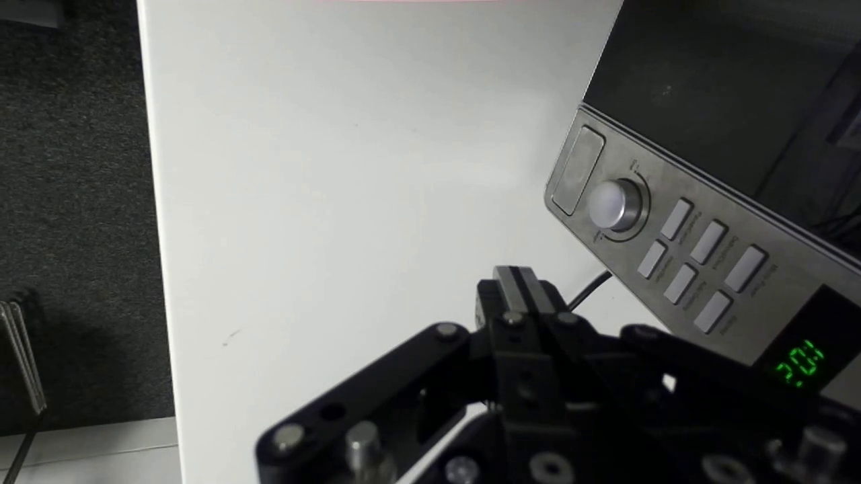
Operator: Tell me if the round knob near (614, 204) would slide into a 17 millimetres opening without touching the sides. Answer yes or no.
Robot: No
